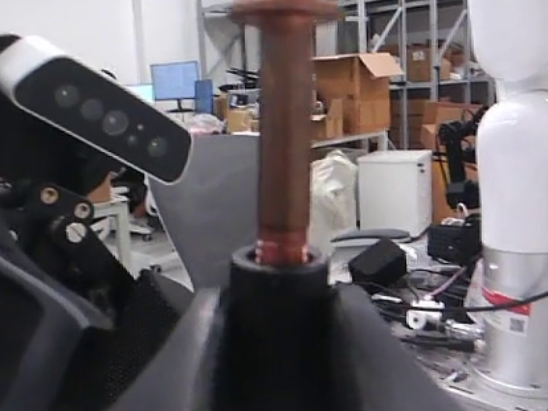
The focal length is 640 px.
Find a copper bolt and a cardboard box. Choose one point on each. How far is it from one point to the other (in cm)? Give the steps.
Copper bolt: at (281, 1), depth: about 9.5 cm
Cardboard box: at (355, 78), depth: about 463.0 cm
Offset in the image plane: about 80.0 cm
Depth offset = 463.0 - 9.5 = 453.5 cm
Total distance = sqrt(offset in the image plane^2 + depth offset^2) = sqrt(80.0^2 + 453.5^2) = 460.5 cm
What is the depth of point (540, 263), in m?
0.675
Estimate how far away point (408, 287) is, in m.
1.034
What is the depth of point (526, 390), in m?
0.697
